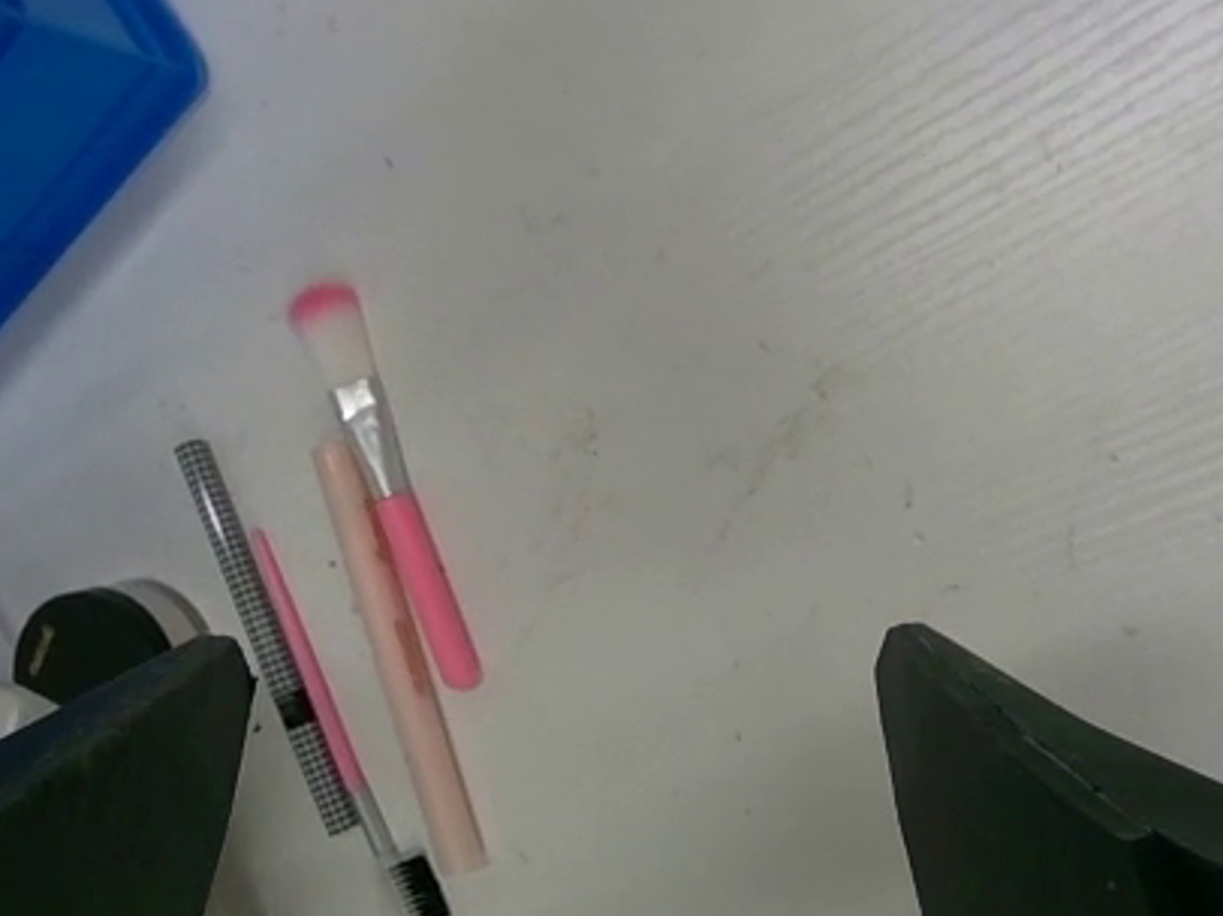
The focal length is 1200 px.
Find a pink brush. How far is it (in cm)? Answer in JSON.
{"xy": [326, 314], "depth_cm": 34.6}
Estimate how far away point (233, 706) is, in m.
0.143
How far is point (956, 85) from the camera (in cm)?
27.9
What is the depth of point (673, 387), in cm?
31.3
